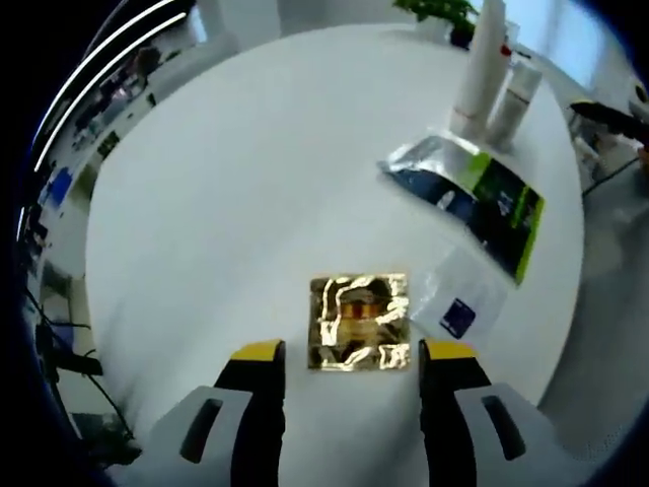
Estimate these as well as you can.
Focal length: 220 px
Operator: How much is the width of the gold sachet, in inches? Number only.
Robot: 2.5
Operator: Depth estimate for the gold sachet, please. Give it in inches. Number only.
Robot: 5.1
